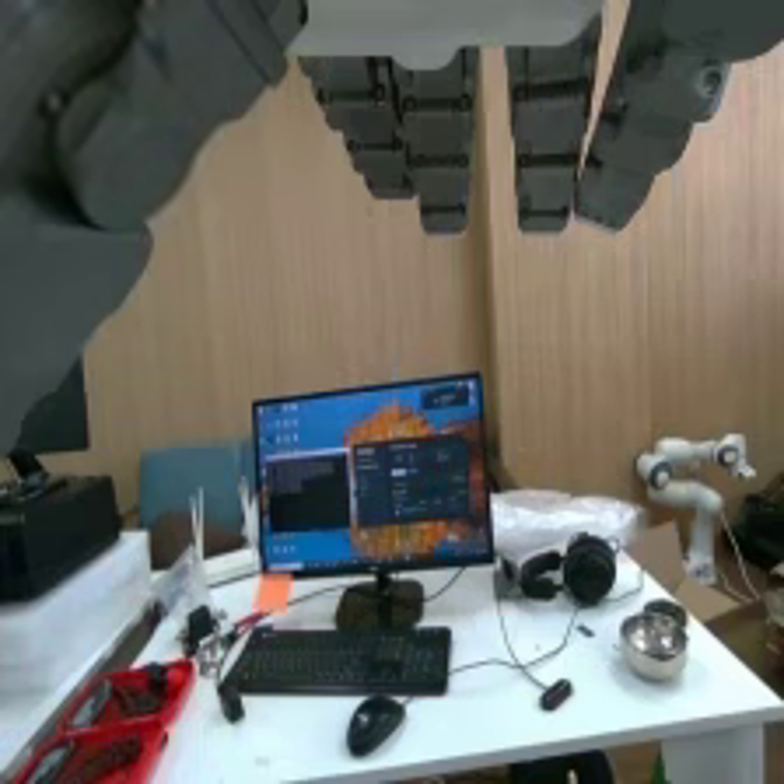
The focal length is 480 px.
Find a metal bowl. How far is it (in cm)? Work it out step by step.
Location: (656, 645)
Endpoints: (624, 647), (687, 647)
Size in the image = 687 - 624 = 63 px
Real size: about 10.7 cm
Distance = focal length * real size / size in the image = 480 * 10.7 / 63 = 81.5 cm
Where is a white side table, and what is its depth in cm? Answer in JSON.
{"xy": [516, 733], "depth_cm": 76.4}
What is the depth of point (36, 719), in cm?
93.6
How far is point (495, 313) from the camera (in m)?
2.598
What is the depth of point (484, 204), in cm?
276.7
